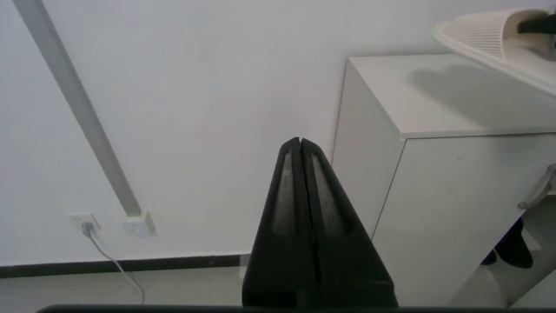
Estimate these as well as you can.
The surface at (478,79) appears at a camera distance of 0.437 m.
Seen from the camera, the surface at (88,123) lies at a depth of 0.581 m.
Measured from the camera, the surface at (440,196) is 0.392 m away.
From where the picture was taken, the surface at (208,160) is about 0.679 m away.
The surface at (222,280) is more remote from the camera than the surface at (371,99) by 0.513 m.
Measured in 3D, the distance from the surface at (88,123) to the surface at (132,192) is 0.216 m.
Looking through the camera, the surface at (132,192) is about 0.728 m away.
